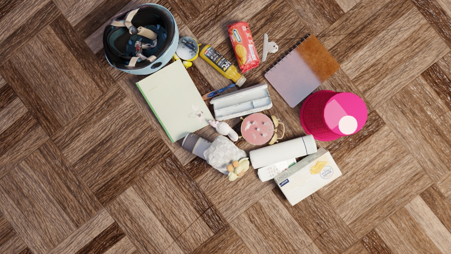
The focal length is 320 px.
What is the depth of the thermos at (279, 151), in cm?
113.3
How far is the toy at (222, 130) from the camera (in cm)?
114.9
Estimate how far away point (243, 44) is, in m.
1.10
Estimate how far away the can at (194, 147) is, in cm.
115.7
